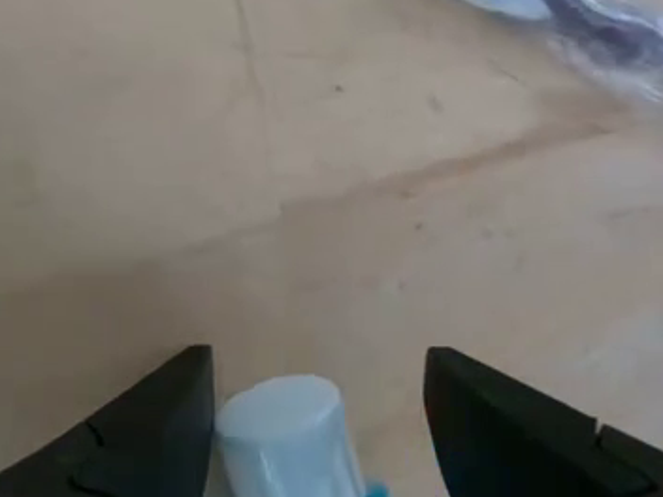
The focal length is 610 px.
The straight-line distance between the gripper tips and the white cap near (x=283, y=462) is 2.0 cm.
